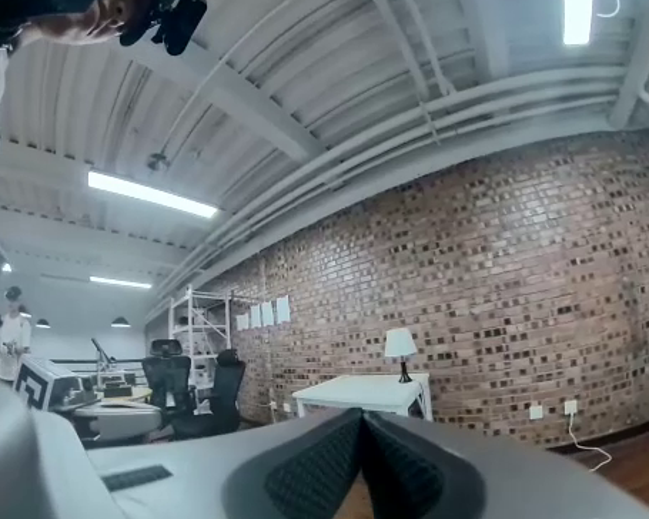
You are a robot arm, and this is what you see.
> Give the depth of the spot at column 421, row 245 relative to the camera. Reply in plain English.
The z-distance from the camera to the spot at column 421, row 245 is 1.55 meters.
> Give the depth of the spot at column 442, row 120 relative to the camera. Reply in plain English.
The z-distance from the camera to the spot at column 442, row 120 is 1.29 meters.
> Give the depth of the spot at column 469, row 291 relative to the camera. Reply in plain English.
The z-distance from the camera to the spot at column 469, row 291 is 1.25 meters.
> Give the depth of the spot at column 250, row 206 relative to the camera. Reply in plain English.
The z-distance from the camera to the spot at column 250, row 206 is 2.27 meters.
